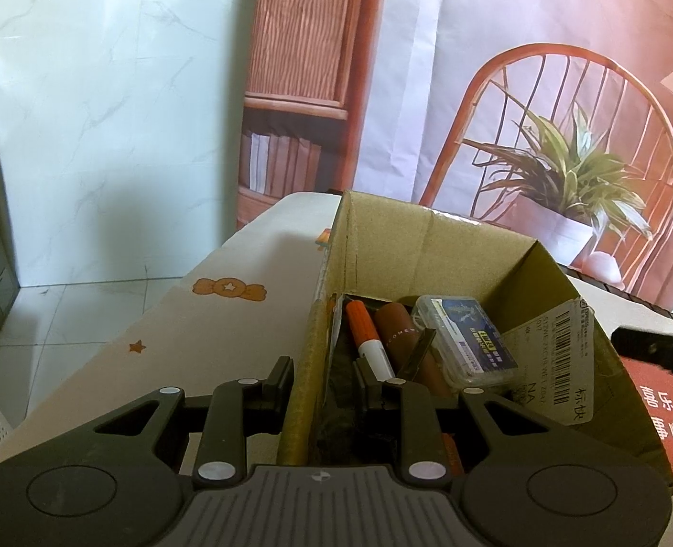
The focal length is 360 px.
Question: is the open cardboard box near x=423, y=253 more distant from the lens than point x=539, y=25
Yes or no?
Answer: no

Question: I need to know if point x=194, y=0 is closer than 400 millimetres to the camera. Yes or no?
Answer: no

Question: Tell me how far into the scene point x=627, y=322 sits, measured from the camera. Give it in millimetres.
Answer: 361 millimetres

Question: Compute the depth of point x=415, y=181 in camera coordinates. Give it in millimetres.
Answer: 503 millimetres

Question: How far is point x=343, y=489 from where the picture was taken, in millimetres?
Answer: 55 millimetres

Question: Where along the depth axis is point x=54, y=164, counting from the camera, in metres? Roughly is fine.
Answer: 0.73 metres

